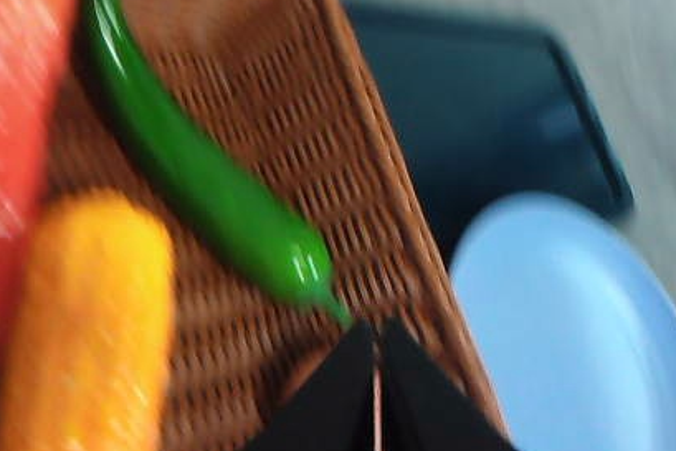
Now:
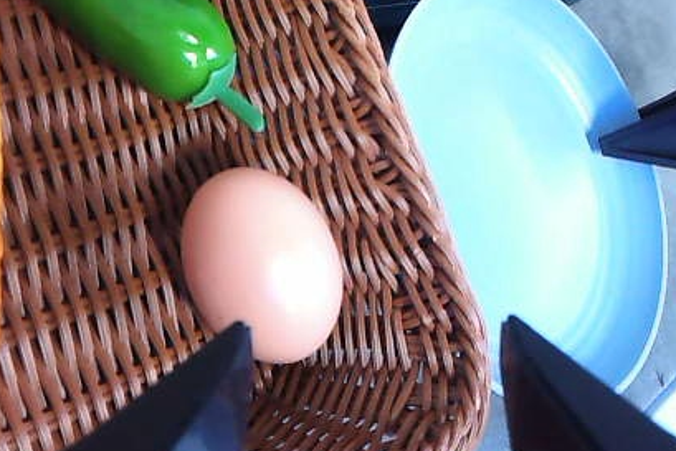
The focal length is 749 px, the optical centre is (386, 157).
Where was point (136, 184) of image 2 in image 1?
[249, 367]
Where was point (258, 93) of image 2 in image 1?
[346, 298]
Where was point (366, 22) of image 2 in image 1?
[430, 243]
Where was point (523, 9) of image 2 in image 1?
[567, 232]
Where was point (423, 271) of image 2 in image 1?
hidden
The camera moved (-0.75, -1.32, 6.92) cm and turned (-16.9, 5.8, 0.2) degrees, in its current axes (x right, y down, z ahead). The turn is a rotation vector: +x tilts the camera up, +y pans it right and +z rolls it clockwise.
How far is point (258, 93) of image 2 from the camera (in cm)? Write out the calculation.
In image 1: (346, 298)
Lens distortion: small
Corrected for the turn = (346, 298) rotated by (16.9, -5.8, -0.2) degrees = (270, 76)
Disparity in y = 76 - 93 = -17 px
Pixels from centre = 76 - 157 = -81 px
Depth = (focal length × move down - pixels from centre × move ahead) / disparity = (749 × (-1.32) - (-81) × 6.92) / (-17) = (-988.68 - (-560.52)) / (-17) = -428.16 / (-17) = 25.2 cm
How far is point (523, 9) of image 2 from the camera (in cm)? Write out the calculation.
In image 1: (567, 232)
Lens distortion: small
Corrected for the turn = (567, 232) rotated by (16.9, -5.8, -0.2) degrees = (490, 9)
Disparity in x = 490 - 523 = -33 px
Pixels from centre = 490 - 386 = 104 px
Depth = (focal length × move right - pixels from centre × move ahead) / disparity = (749 × (-0.75) - 104 × 6.92) / (-33) = (-561.75 - 719.68) / (-33) = -1281.43 / (-33) = 38.8 cm
